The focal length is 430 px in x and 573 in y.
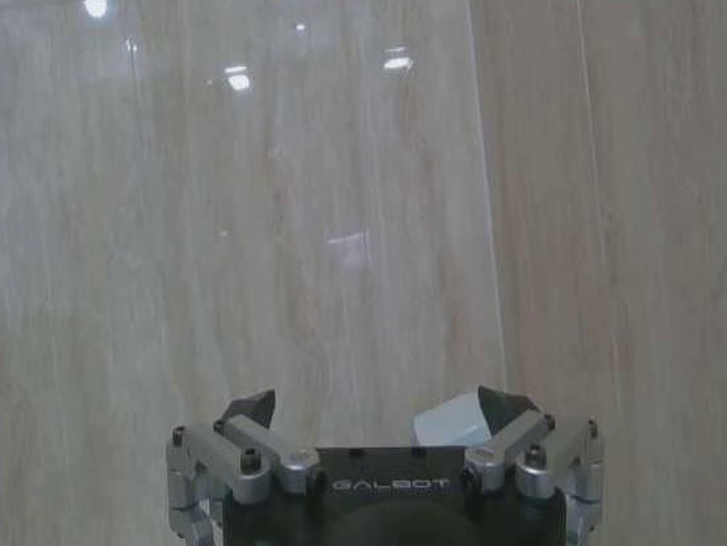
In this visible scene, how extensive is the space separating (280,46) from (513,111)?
293 millimetres

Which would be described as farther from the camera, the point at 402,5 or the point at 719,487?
the point at 402,5

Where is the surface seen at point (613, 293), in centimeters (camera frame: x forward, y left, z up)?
(33.1, -19.6, -1.2)

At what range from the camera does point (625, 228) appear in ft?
1.024

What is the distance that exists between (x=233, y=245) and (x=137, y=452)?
23.1 cm

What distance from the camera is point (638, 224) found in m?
0.299

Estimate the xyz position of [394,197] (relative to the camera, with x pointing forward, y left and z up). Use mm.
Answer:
(549, -39, 74)

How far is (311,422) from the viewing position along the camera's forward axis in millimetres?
543

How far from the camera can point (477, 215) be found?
55.5 cm

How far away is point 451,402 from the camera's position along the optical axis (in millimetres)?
503

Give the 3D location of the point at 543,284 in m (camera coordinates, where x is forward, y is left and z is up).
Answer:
(0.439, -0.186, -0.009)

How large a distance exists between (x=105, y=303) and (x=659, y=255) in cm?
57.8

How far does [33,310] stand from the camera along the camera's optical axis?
521mm

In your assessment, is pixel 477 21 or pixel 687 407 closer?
pixel 687 407

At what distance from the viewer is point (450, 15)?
557 millimetres

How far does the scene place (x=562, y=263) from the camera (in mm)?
400

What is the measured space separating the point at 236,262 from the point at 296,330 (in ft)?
0.328

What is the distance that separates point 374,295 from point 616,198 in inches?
11.64

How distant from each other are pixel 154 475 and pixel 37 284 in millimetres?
231

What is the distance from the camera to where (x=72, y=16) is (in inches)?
20.64
